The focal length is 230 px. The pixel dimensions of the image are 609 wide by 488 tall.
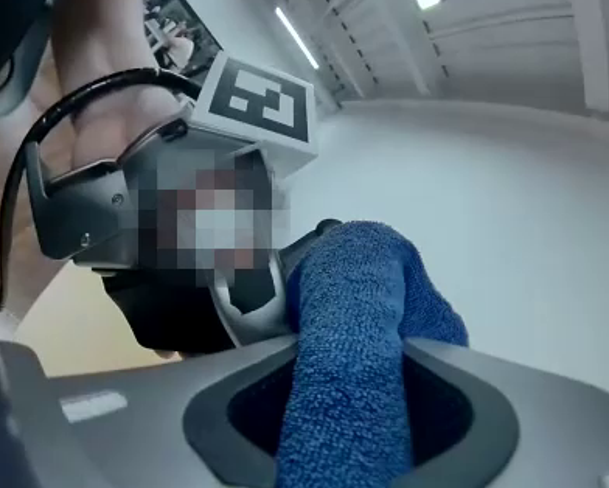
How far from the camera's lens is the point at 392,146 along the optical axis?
1.875 metres

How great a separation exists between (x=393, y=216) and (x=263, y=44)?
415.4cm

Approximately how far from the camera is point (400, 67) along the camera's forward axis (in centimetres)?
223.6

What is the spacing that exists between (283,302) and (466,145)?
1.730 meters

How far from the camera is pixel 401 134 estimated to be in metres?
1.902

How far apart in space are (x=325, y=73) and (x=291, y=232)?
11.218 feet

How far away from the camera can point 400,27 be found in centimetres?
152.1

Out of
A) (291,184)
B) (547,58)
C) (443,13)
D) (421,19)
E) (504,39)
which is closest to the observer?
(547,58)

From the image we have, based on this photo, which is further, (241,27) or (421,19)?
(241,27)

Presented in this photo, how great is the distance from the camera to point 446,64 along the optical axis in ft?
5.307

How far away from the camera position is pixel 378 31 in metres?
2.059

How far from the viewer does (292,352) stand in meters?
0.091

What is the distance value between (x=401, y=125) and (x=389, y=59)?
116.4 centimetres

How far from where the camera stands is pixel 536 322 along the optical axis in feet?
1.799

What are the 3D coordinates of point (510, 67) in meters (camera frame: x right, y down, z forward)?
(1.504, -1.348, 1.049)

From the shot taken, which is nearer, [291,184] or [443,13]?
[443,13]

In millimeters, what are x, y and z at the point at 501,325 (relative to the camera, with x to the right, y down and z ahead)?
(683, 317, 641)
